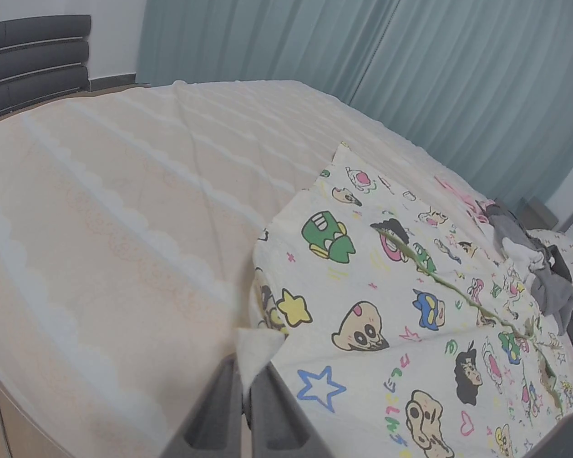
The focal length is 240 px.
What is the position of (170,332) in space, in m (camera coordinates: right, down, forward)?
(-0.056, 0.052, 0.102)

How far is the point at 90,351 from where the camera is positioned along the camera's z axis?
0.251 ft

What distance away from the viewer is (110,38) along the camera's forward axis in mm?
1090

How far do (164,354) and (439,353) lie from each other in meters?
0.192

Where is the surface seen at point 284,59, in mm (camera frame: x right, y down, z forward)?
(21, -1071, 1321)

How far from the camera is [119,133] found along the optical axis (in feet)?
0.691

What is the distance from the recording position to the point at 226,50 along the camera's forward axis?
134.6 cm

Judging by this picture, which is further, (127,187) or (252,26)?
(252,26)

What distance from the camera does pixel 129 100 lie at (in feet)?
0.946

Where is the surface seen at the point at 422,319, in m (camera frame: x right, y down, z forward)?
(0.119, 0.075, 0.185)

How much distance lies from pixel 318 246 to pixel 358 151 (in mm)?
414

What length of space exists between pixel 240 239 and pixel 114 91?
6.798 feet

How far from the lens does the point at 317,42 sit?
4.009ft

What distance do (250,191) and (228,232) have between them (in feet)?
0.218

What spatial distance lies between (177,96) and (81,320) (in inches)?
16.03

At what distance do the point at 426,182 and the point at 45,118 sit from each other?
752 mm

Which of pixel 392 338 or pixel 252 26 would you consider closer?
pixel 392 338

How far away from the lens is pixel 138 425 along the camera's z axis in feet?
0.221

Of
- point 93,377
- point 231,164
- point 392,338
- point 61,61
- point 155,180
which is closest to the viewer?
point 93,377

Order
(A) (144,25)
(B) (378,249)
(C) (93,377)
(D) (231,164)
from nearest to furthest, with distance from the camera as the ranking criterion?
(C) (93,377) < (B) (378,249) < (D) (231,164) < (A) (144,25)

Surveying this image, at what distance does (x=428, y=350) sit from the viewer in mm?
155

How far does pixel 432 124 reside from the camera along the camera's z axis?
132.0 centimetres

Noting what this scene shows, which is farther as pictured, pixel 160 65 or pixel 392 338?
pixel 160 65
